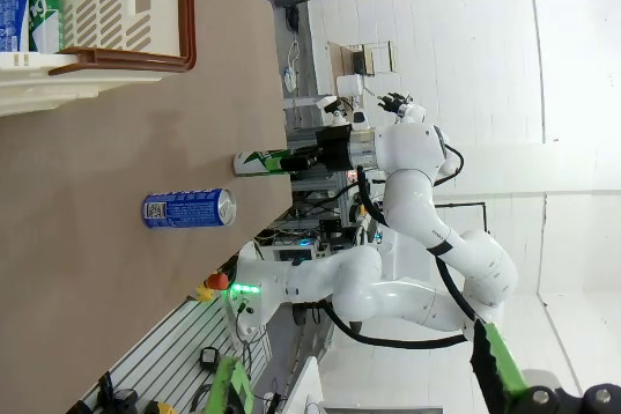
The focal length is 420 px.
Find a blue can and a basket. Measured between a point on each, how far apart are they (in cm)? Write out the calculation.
Blue can: pixel (186, 209), depth: about 54.9 cm
Basket: pixel (83, 57), depth: about 21.8 cm
Difference across the image: about 9.2 cm
Depth difference = 54.9 - 21.8 = 33.1 cm
Total distance = sqrt(difference across the image^2 + depth difference^2) = sqrt(9.2^2 + 33.1^2) = 34.4 cm
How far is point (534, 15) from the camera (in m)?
3.477
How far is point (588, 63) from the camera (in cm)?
346.1
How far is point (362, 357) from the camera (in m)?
4.184
